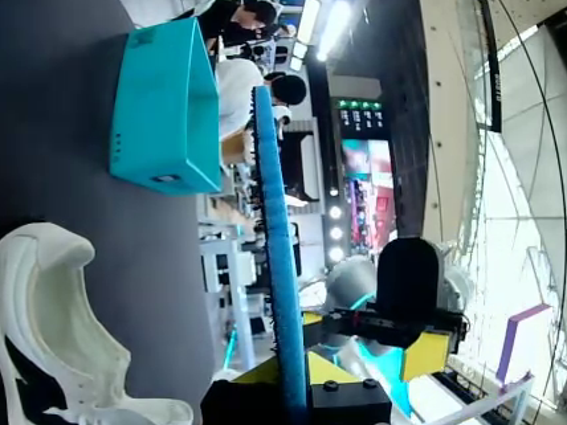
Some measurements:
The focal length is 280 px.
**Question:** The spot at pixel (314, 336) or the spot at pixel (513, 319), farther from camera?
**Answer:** spot at pixel (513, 319)

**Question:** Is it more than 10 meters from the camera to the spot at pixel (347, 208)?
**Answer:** no

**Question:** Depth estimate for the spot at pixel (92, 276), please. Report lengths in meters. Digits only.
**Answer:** 0.32

